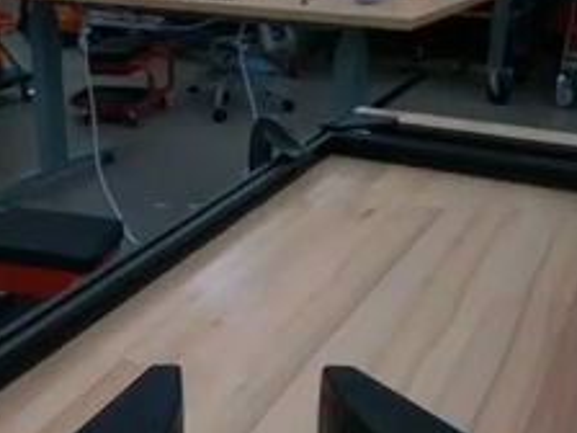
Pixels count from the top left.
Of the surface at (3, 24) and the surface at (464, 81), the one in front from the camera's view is the surface at (3, 24).
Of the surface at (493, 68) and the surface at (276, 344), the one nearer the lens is the surface at (276, 344).
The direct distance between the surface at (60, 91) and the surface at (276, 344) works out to 2.98 m.
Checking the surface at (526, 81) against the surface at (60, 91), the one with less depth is the surface at (60, 91).
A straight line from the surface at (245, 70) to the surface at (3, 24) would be 1.17 m long.
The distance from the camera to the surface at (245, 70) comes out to 4.11 m.
